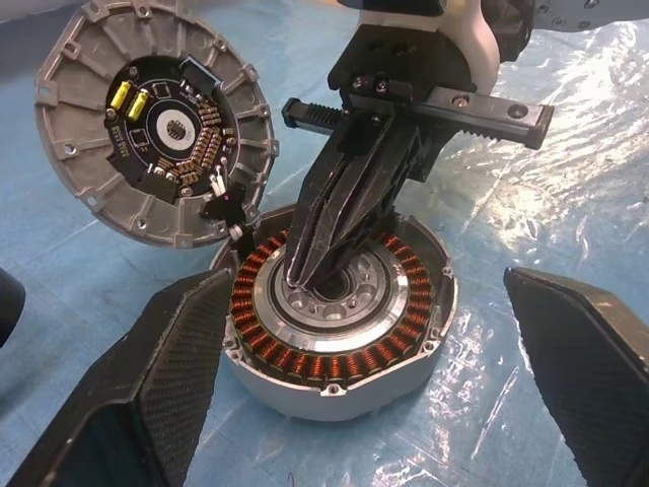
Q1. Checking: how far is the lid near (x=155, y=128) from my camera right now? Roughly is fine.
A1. 15 cm

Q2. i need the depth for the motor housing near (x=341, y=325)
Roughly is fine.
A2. 14 cm

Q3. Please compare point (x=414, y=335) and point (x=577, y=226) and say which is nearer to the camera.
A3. point (x=414, y=335)

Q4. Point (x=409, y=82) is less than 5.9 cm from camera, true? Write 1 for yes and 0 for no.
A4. 0

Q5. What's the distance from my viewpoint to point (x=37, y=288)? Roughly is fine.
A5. 19 cm

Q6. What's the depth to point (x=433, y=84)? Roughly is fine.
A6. 14 cm

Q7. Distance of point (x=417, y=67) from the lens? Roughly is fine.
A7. 14 cm

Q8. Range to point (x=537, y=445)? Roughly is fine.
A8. 14 cm

